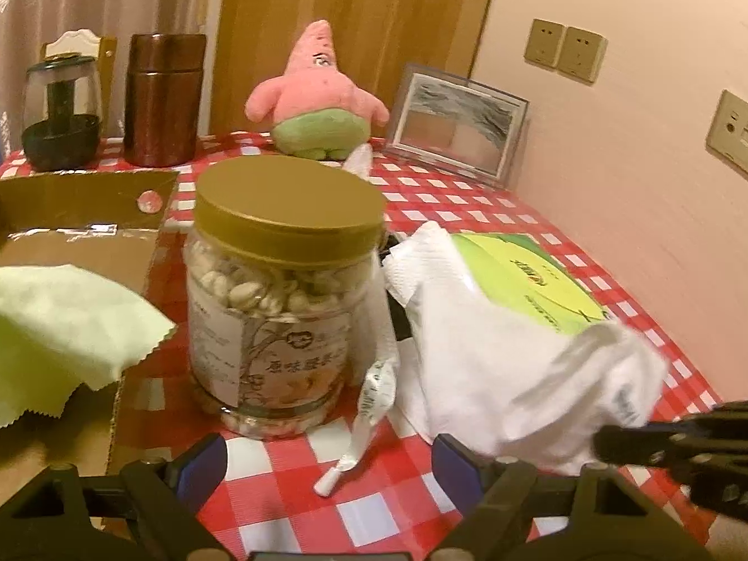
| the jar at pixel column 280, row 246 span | 157 mm |
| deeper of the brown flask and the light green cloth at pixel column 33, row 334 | The brown flask |
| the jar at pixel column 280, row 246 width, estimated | 83 mm |
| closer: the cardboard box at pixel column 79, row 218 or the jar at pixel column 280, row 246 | The jar |
